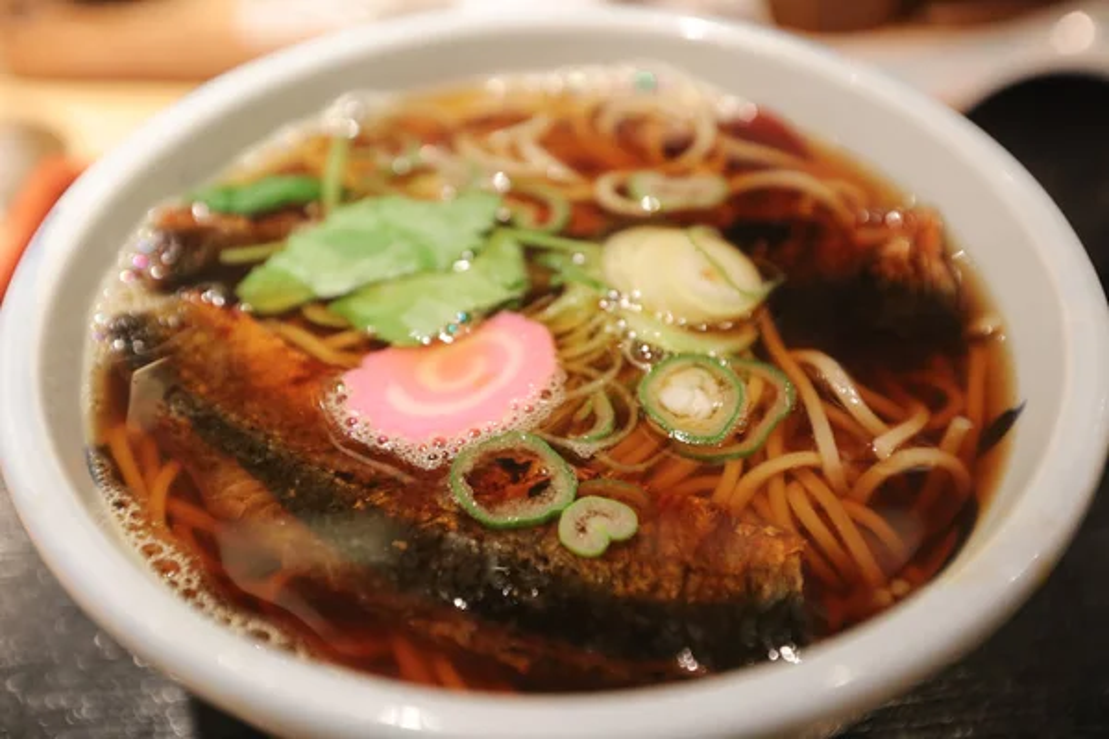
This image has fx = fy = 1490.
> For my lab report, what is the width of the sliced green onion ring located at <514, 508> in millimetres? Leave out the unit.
21
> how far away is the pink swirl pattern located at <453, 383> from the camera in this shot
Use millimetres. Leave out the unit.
264
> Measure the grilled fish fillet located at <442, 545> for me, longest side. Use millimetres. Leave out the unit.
119
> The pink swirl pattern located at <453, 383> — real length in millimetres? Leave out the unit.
38
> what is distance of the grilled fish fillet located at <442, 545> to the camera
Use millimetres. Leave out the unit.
238
